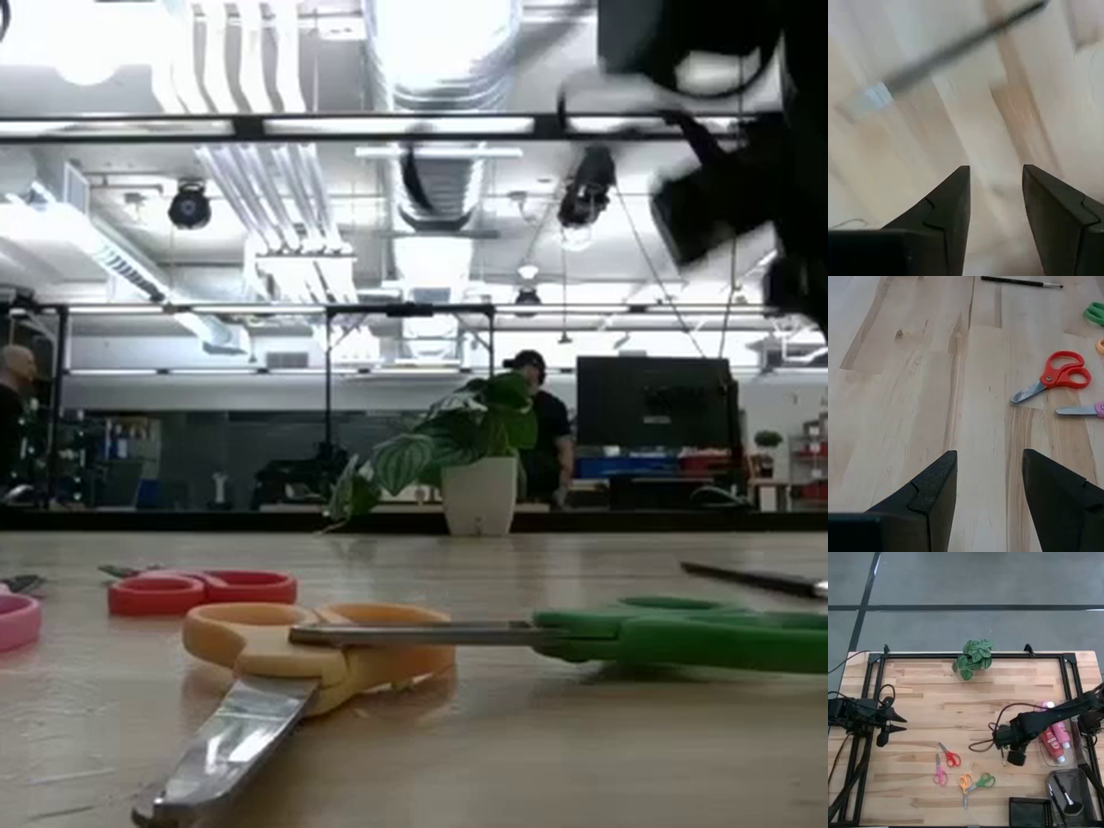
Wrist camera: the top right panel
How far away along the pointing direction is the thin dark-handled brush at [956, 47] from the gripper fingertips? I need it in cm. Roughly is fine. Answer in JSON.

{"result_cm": 6}

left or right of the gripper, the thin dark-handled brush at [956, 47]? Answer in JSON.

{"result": "left"}

